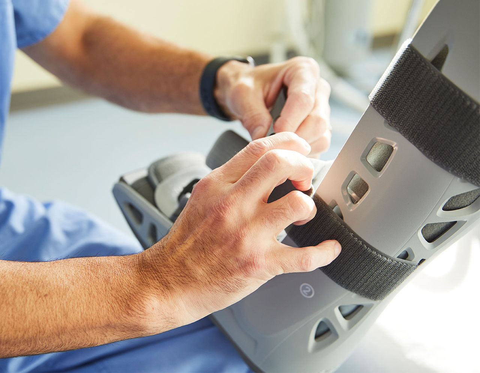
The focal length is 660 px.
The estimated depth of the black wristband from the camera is 26.7 in.
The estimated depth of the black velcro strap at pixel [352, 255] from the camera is 17.0 in.
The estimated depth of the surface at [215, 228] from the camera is 16.8 in.
